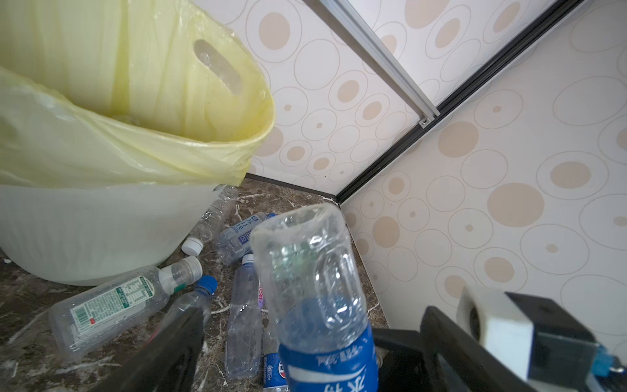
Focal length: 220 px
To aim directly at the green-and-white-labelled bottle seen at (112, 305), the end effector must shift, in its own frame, down.
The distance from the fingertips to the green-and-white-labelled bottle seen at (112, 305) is 12 in.
